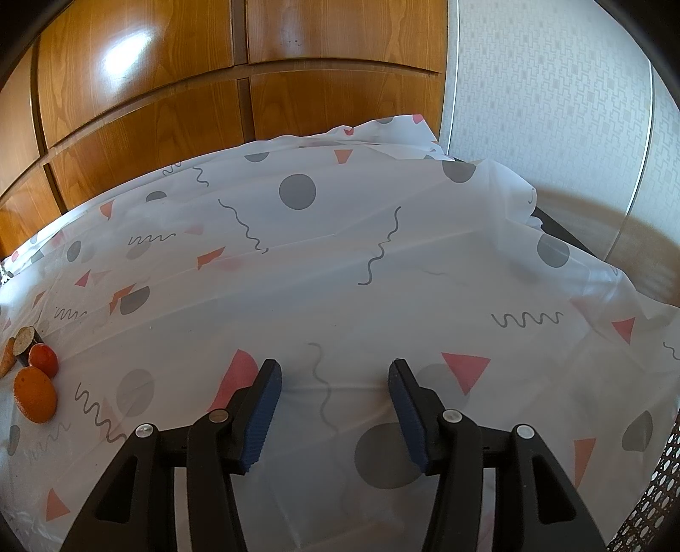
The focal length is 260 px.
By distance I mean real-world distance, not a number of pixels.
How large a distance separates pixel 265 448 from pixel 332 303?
8.9 cm

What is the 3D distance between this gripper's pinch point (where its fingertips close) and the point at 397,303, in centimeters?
5.5

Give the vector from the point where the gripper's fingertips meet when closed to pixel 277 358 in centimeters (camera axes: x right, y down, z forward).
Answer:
(-3.0, -0.4, 0.1)

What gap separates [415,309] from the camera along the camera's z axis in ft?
0.49

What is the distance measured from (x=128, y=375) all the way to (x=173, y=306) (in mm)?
58

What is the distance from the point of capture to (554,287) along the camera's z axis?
6.29 inches

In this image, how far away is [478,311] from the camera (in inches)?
5.85

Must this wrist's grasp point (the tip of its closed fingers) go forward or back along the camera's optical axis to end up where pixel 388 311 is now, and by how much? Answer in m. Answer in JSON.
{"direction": "forward", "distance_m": 0.021}

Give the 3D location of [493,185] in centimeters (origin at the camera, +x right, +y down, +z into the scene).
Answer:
(13.5, -9.3, 17.7)

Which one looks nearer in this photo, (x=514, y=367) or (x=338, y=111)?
(x=514, y=367)

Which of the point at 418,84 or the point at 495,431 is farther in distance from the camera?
the point at 418,84

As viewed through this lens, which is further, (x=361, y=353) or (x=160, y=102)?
(x=160, y=102)

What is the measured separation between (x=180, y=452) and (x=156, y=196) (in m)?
0.30

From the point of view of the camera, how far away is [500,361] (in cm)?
12.2

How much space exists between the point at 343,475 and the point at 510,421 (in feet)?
0.28

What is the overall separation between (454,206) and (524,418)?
0.17 m

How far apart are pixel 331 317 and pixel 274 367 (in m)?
0.05

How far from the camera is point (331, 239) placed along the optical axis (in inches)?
7.76

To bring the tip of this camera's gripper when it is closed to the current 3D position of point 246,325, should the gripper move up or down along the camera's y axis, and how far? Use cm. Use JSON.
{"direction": "up", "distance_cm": 2.0}

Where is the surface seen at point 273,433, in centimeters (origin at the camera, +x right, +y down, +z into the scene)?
(-2.6, 6.0, 10.2)

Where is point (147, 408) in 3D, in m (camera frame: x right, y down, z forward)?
(-0.100, 0.060, 0.104)

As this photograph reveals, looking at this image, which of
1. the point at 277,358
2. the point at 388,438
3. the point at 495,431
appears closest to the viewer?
the point at 495,431

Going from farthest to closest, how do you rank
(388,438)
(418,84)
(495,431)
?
(418,84) → (388,438) → (495,431)

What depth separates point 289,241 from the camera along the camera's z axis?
200mm

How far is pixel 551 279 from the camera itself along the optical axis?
162 mm

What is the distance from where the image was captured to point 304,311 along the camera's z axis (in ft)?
0.50

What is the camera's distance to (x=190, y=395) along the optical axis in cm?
11.3
